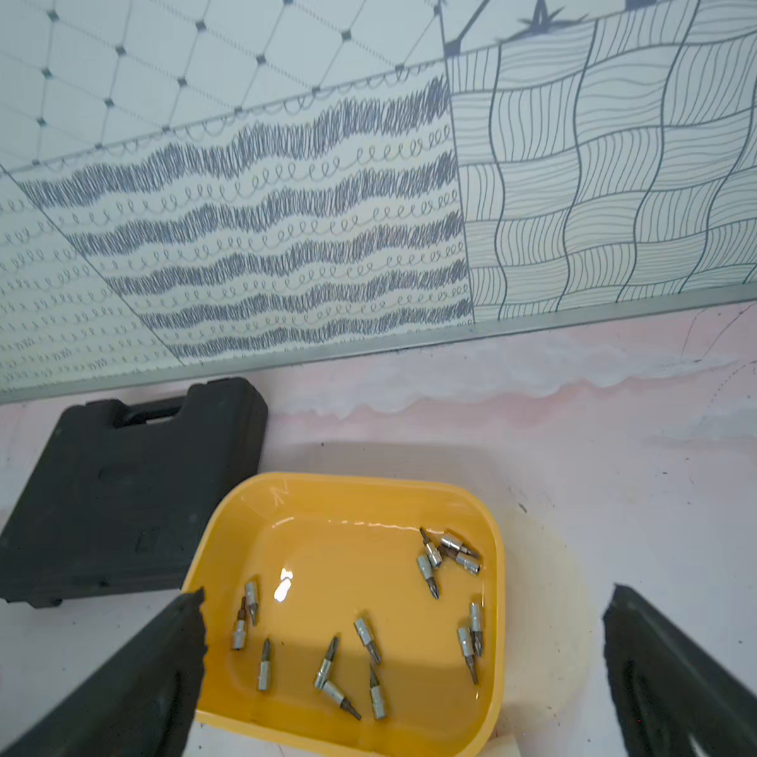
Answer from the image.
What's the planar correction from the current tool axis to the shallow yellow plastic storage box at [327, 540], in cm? left by 6.9, down by 21.8
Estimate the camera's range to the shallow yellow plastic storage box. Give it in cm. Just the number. 39.1
